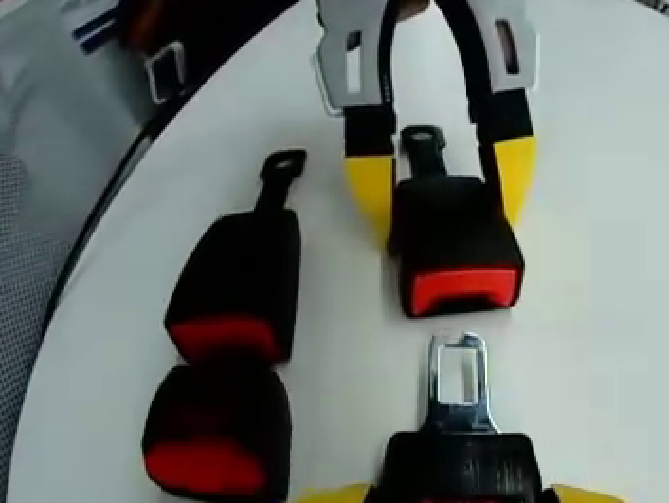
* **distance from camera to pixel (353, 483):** 129 mm.
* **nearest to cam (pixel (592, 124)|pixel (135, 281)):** Pixel (135, 281).
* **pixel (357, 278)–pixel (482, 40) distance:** 127 mm.
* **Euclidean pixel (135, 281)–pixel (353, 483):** 167 mm.
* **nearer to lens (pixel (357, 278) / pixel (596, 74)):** Pixel (357, 278).
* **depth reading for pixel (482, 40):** 157 mm.
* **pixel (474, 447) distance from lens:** 108 mm.
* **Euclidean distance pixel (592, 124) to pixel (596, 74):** 151 mm.
